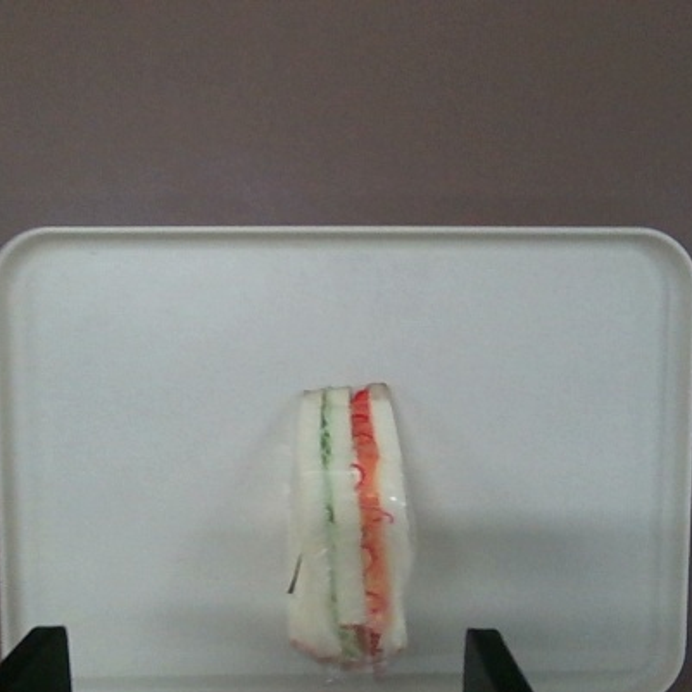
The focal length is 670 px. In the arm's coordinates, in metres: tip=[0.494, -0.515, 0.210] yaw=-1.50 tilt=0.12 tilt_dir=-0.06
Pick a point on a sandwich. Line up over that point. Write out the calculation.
Sandwich: at (352, 527)
Going straight down, the gripper lands at: (290, 515)
Offset right in the picture: about 0.029 m
Offset up in the picture: about -0.001 m
Picture right, in the arm's axes = (cos(yaw), sin(yaw)) = (cos(-1.50), sin(-1.50)) = (0.071, -0.997)
Picture up, in the arm's axes = (-sin(yaw), cos(yaw)) = (0.997, 0.071)
Move = offset right * picture right + offset up * picture up = 0.029 * (0.071, -0.997) + (-0.001) * (0.997, 0.071) = (0.001, -0.029) m
New position = tip + move = (0.494, -0.515) + (0.001, -0.029) = (0.495, -0.544) m
Distance to move = sqrt(0.001^2 + (-0.029)^2) = 0.029 m
Lined up already (within 0.02 m)? 0.029 >= 0.02, so no
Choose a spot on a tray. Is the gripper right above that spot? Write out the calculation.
Tray: at (111, 432)
Going straight down, the gripper lands at: (290, 515)
Offset right in the picture: about -0.098 m
Offset up in the picture: about 0.040 m
Picture right, in the arm's axes = (cos(yaw), sin(yaw)) = (cos(-1.50), sin(-1.50)) = (0.071, -0.997)
Picture up, in the arm's axes = (-sin(yaw), cos(yaw)) = (0.997, 0.071)
Move = offset right * picture right + offset up * picture up = -0.098 * (0.071, -0.997) + 0.040 * (0.997, 0.071) = (0.033, 0.101) m
New position = tip + move = (0.494, -0.515) + (0.033, 0.101) = (0.527, -0.414) m
Distance to move = sqrt(0.033^2 + 0.101^2) = 0.106 m
Lined up (within 0.02 m)? 0.106 >= 0.02, so no
